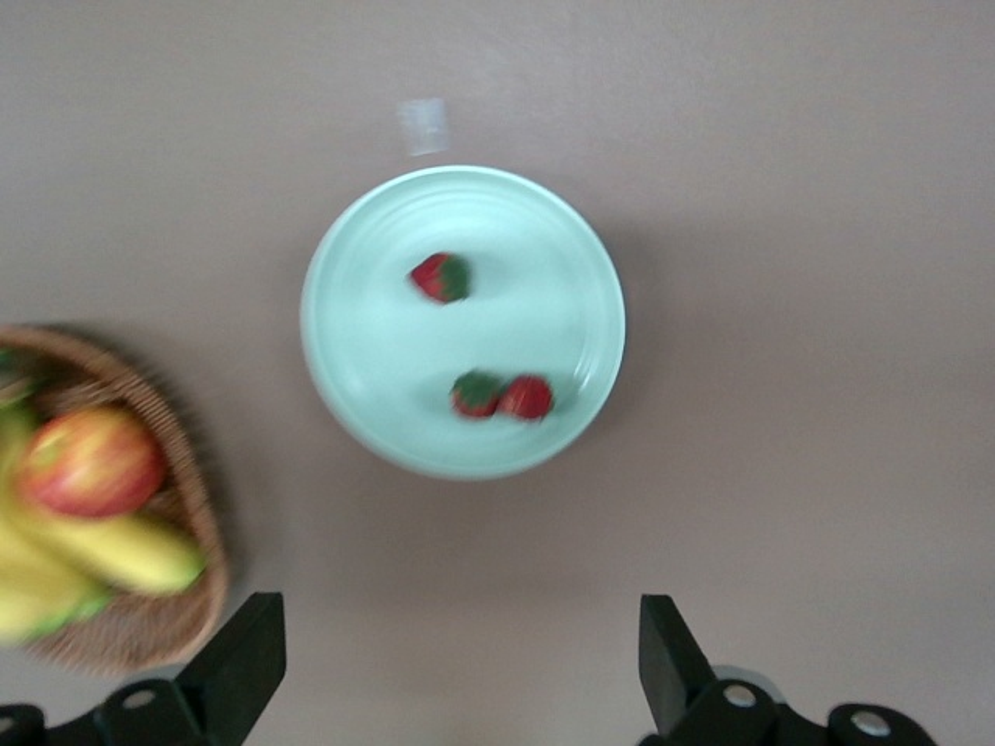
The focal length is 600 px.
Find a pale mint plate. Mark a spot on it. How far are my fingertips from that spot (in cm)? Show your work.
Where the fingertips would meet: at (464, 607), depth ≈ 16.4 cm
Pale mint plate: at (389, 350), depth ≈ 39.6 cm
Forward = object depth - fingertip depth = 39.6 - 16.4 = 23.2 cm
Right of the fingertips ≈ -6.4 cm
Down from the fingertips ≈ -8.1 cm
Straight-line distance = √(forward² + right² + down²) = √(23.2² + (-6.4)² + (-8.1)²) = 25.4 cm
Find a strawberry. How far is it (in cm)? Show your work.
Pixel: (440, 275)
Edge pixels: (411, 277), (468, 277)
Size in pixels = 468 - 411 = 57 px
Real size ≈ 3.5 cm
Depth = focal length · real size / size in pixels = 600 · 3.5 / 57 = 36.8 cm
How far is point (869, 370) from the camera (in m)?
0.396
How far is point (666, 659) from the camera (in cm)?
12.4
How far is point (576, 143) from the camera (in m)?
0.355
